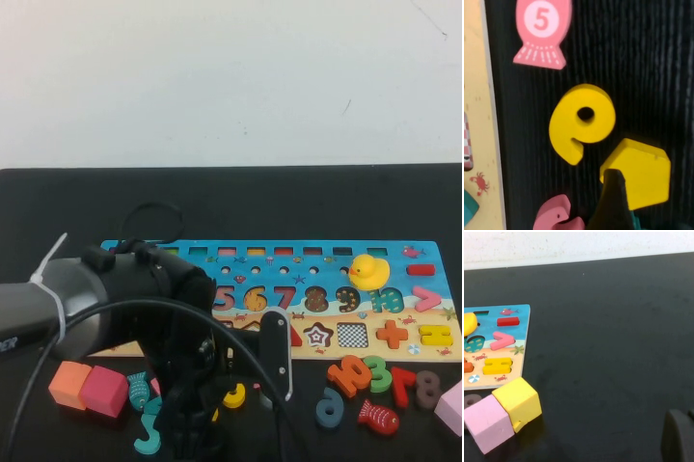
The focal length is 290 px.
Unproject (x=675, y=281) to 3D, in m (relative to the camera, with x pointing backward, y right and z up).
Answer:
(-0.514, 0.167, 0.113)

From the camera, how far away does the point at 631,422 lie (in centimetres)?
31.8

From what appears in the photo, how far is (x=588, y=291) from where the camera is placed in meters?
0.499

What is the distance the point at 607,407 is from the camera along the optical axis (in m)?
0.329

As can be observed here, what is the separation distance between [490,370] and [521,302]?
0.161m

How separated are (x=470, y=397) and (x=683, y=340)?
11.20 inches

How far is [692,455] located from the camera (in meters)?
0.078

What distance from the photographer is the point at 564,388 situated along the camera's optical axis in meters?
0.346

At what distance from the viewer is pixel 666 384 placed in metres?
0.354

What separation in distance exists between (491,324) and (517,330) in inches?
1.77

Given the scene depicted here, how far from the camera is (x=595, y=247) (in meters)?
0.574

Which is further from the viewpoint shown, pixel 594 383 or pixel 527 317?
pixel 527 317

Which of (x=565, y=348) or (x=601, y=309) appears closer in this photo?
(x=565, y=348)

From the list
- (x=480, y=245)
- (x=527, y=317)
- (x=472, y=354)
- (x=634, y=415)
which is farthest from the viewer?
(x=480, y=245)

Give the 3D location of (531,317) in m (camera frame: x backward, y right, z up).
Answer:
(-0.445, -0.073, 0.046)

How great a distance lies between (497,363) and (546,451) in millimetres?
130

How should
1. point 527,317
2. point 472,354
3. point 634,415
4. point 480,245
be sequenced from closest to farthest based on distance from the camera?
point 634,415, point 472,354, point 527,317, point 480,245

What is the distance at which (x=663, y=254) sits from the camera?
0.592 meters

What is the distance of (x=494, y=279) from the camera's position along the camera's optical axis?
0.535 metres

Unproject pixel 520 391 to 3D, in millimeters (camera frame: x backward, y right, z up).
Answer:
(-294, -60, -45)

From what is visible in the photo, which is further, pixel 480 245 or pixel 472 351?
pixel 480 245

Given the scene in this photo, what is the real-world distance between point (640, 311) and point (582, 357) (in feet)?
0.437

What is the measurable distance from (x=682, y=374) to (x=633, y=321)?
4.38 inches
